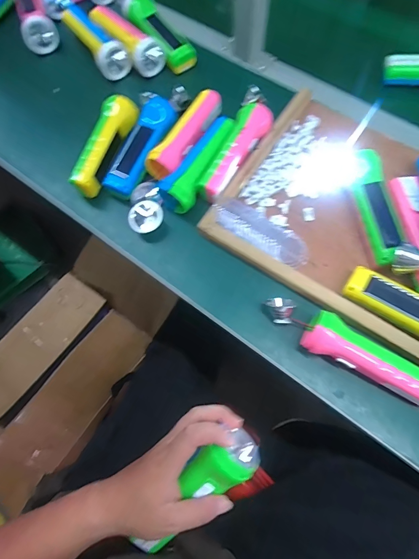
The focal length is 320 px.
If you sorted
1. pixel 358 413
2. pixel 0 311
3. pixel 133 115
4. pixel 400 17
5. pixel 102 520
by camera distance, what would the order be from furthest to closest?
1. pixel 0 311
2. pixel 400 17
3. pixel 133 115
4. pixel 358 413
5. pixel 102 520

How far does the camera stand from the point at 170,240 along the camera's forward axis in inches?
18.47

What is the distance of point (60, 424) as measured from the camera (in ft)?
2.429

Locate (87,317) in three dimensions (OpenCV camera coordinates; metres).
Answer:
(-0.331, 0.102, 0.859)

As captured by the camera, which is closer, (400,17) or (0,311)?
(400,17)

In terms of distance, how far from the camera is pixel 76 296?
88.5cm

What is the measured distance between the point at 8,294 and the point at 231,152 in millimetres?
1016

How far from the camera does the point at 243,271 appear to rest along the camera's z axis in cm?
44.2

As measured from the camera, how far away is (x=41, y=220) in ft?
4.093

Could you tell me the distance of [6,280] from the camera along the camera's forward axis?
42.98 inches

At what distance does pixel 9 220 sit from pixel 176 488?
1.276 meters

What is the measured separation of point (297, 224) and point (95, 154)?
1.010ft

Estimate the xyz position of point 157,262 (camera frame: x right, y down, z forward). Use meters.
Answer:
(-0.076, -0.025, 0.460)

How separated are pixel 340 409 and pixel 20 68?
805mm

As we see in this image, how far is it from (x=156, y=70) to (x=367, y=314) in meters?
0.529

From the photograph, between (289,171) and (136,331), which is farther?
(136,331)

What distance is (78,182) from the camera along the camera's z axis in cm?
45.0

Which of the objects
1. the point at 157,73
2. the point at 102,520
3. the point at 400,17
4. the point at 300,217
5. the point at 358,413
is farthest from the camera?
the point at 400,17

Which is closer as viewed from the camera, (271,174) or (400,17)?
(271,174)

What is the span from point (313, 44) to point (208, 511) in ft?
3.382

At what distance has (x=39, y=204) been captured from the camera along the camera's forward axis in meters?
1.228

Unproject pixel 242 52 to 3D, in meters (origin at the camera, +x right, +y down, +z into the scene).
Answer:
(0.057, -0.397, 0.554)

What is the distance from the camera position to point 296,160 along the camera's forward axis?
481 mm
